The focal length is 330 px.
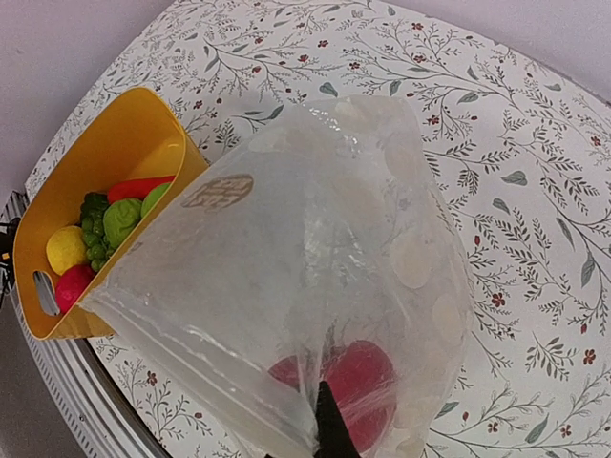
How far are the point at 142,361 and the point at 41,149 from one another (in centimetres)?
63.9

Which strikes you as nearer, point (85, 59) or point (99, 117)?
point (99, 117)

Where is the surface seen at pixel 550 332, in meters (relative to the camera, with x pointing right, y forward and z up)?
(0.240, 0.246, -0.104)

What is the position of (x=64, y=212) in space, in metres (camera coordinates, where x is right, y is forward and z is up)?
(-0.364, 0.395, 0.022)

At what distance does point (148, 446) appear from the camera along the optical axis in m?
0.317

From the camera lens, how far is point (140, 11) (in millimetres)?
634

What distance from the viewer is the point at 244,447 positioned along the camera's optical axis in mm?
292

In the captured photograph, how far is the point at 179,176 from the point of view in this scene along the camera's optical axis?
0.892 feet

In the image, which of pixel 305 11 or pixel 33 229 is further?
pixel 305 11

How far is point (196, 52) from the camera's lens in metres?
0.515

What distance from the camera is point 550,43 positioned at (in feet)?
1.009

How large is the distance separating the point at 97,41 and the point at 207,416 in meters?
0.825

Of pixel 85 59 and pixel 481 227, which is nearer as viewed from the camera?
pixel 481 227

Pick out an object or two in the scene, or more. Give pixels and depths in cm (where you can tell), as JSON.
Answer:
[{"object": "yellow basket", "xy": [115, 153], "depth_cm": 40.0}, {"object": "zip-top bag", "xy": [315, 239]}]

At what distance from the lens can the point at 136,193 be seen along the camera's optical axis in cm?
38.3

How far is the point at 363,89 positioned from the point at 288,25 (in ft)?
0.675

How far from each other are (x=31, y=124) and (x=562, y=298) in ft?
3.339

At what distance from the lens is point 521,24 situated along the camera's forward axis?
0.318 m
